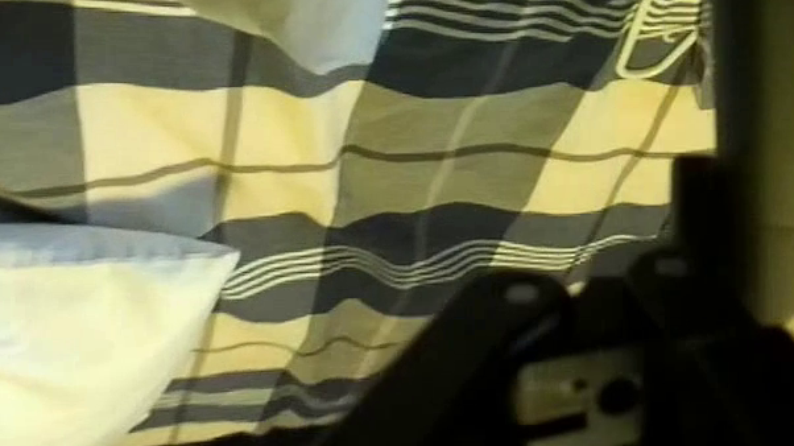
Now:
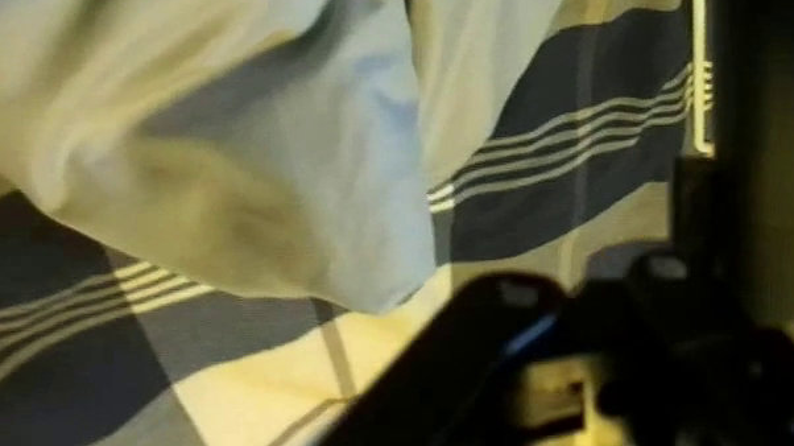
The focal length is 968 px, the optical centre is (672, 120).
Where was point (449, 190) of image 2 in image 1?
[391, 13]
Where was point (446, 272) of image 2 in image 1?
[359, 86]
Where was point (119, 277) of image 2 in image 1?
out of view
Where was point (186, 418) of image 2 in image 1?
[76, 121]
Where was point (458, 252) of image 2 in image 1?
[376, 72]
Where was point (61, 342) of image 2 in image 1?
[2, 3]
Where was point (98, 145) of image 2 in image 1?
out of view
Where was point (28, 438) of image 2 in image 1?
out of view
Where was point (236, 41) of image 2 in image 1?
out of view
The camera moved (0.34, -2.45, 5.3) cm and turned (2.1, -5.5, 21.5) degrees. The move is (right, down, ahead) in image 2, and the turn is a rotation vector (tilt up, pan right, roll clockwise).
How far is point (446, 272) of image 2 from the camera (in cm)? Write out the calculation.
In image 1: (359, 86)
Lens distortion: small
Without the rotation = (359, 86) rotated by (-2.1, 5.5, -21.5) degrees = (472, 218)
Shift in y = 218 - 272 = -54 px
Pixels from centre = 218 - 120 = 98 px
Depth = (focal length * move down - pixels from centre * move ahead) / shift = (968 * (-2.45) - 98 * 5.3) / (-54) = (-2371.6 - 519.4) / (-54) = -2891 / (-54) = 53.5 cm
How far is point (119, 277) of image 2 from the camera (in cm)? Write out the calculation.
In image 1: out of view, so can't triangulate
Estimated depth ≈ 40.8 cm
